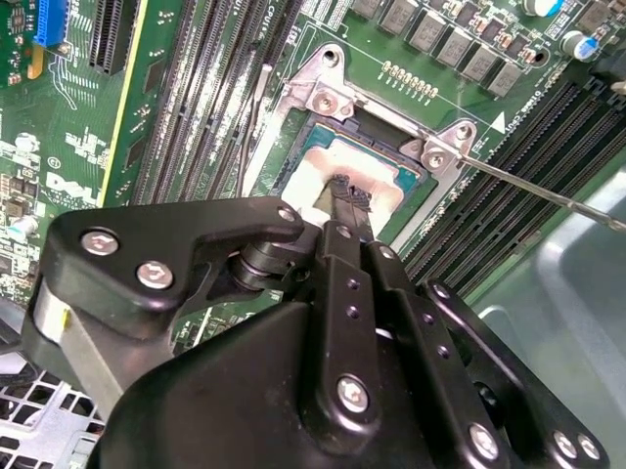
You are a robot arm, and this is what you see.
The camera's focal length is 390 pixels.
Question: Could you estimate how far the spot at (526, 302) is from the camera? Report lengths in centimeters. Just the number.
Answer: 16.8

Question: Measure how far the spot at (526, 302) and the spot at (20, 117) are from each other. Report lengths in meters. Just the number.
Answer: 0.220

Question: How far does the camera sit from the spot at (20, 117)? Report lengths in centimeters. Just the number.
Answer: 14.8

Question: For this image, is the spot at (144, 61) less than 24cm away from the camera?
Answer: yep

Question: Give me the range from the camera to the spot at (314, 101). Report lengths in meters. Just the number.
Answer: 0.134

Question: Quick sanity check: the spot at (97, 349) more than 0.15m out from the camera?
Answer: nope

